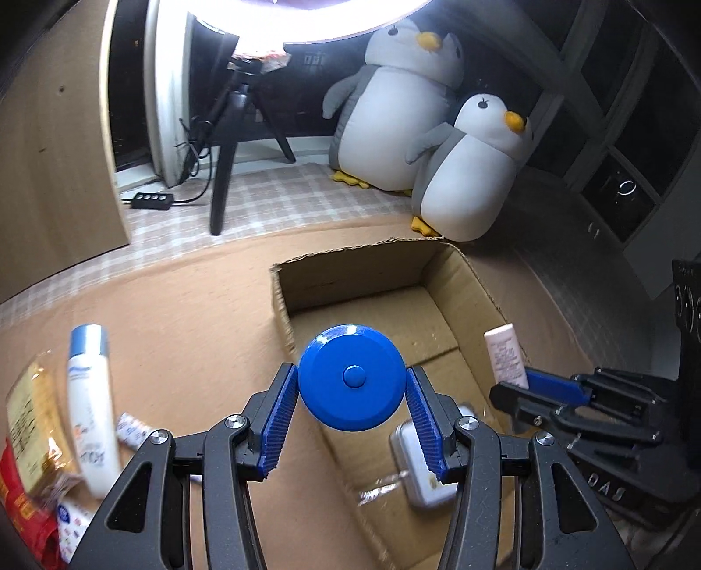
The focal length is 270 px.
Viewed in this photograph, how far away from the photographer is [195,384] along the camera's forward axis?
0.590 feet

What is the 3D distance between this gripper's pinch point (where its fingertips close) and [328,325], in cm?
10.4

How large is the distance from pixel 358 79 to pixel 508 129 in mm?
212

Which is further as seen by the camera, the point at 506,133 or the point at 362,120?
the point at 362,120

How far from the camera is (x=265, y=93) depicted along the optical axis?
1.003ft

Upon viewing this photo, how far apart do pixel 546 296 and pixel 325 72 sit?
1.575ft

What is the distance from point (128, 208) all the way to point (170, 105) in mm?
149

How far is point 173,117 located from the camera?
0.225m

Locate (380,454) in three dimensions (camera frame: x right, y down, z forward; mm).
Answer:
(22, 118, 181)

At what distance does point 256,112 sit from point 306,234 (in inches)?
9.06

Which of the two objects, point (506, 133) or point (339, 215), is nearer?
point (506, 133)

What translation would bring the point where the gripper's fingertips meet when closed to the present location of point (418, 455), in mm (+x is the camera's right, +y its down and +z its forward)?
(46, 72, 30)

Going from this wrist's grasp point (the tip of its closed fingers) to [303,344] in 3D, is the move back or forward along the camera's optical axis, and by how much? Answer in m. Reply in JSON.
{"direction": "forward", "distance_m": 0.086}

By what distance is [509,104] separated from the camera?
0.200m

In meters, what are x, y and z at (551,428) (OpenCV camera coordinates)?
(0.098, 0.063, 0.094)

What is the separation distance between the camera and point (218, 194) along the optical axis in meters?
0.251

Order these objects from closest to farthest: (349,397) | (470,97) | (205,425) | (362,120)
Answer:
(349,397), (205,425), (470,97), (362,120)

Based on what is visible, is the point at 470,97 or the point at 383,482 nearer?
the point at 383,482

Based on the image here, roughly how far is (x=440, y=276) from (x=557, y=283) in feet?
1.022

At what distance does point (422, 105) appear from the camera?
0.275 meters

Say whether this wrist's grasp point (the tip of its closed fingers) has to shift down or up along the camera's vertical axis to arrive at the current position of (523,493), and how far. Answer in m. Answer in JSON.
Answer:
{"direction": "down", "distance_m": 0.026}

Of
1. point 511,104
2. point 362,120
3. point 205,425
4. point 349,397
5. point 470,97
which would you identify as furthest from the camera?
point 362,120

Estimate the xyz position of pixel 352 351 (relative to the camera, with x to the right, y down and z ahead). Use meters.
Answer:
(0.000, 0.023, 0.118)

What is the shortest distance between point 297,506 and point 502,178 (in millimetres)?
377

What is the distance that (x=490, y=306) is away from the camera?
217 mm

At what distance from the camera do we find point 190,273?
9.14 inches

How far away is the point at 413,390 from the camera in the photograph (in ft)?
0.354
